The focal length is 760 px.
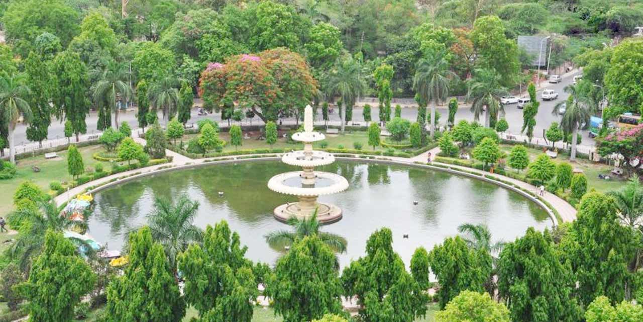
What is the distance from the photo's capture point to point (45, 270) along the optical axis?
4041 cm

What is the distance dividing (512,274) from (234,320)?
15.5 meters

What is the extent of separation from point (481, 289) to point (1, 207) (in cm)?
4450

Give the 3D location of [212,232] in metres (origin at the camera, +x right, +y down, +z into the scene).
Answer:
(-6.02, 3.92, 41.72)

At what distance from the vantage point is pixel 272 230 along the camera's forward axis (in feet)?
201

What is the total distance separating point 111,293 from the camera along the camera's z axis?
3988 cm

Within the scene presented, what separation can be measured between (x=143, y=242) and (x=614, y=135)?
174 ft

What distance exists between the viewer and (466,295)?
37812 mm

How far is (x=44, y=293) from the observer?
39.9 m

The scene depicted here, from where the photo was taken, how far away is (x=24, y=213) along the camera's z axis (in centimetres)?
5031

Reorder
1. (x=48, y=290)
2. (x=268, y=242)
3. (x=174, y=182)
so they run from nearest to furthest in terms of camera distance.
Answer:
(x=48, y=290)
(x=268, y=242)
(x=174, y=182)

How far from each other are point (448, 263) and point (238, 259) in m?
11.6

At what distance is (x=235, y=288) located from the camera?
1558 inches

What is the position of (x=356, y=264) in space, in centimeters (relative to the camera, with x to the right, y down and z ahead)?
(192, 567, 4156)

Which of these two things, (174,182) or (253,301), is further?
(174,182)

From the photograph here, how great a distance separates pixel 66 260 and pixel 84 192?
31.1 meters

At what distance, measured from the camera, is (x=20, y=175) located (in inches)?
3007

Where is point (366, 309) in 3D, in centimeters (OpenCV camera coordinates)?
(239, 788, 4019)

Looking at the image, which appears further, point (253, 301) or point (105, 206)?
point (105, 206)

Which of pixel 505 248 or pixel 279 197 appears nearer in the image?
pixel 505 248

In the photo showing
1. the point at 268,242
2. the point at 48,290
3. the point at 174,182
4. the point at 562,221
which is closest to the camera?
the point at 48,290

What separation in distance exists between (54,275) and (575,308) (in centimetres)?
2817

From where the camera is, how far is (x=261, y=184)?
75.2 meters
